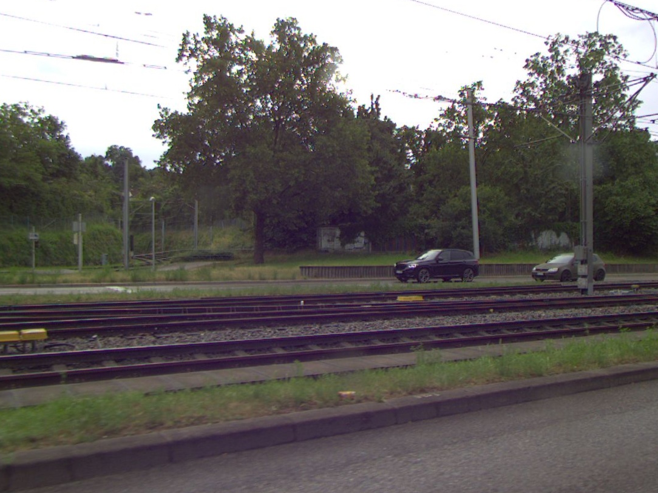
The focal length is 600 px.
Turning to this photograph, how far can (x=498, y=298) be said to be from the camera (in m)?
18.1

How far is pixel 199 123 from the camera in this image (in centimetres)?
4119

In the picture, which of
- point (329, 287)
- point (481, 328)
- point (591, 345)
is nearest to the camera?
point (591, 345)

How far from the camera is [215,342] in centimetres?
929

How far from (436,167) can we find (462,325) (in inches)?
1629

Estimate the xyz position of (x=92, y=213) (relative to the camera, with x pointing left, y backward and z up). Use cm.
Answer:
(3076, -7625, 406)

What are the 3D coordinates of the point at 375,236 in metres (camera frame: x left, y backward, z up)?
(-3.41, -44.56, 0.70)

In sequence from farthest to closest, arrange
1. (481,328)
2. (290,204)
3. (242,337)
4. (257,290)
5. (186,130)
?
(290,204) → (186,130) → (257,290) → (481,328) → (242,337)

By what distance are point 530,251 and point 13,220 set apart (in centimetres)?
4588

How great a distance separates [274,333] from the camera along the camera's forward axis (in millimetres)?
9749

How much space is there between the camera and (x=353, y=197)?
4034 centimetres

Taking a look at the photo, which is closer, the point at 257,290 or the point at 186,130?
the point at 257,290

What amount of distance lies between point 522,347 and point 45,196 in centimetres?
6198

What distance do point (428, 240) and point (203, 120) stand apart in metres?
18.7

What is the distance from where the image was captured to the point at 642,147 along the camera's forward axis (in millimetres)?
56358

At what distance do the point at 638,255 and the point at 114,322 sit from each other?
43499 millimetres

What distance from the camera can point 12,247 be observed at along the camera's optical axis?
50.7 meters

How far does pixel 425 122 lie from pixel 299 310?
165 feet

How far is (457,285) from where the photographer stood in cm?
2305

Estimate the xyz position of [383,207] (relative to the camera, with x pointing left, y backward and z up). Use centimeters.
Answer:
(-397, -4373, 270)

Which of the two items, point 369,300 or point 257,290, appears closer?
point 369,300

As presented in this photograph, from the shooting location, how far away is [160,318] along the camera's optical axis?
1101 cm

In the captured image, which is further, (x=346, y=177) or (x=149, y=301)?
(x=346, y=177)
